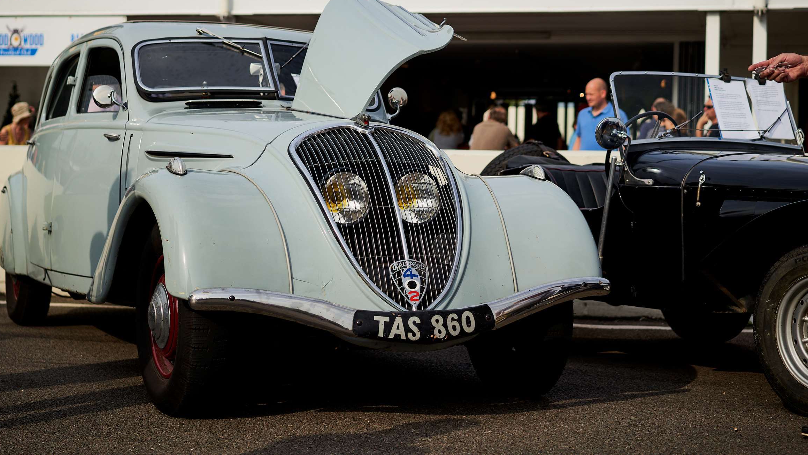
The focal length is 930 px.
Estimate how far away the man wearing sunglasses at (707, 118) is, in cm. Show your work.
Endpoints: (708, 97), (707, 137)
Actual span ≈ 25.2 cm
Span in pixels = sqrt((708 - 707)^2 + (137 - 97)^2) = 40 px
Depth = focal length * actual span / span in pixels = 930 * 25.2 / 40 = 585.9 cm
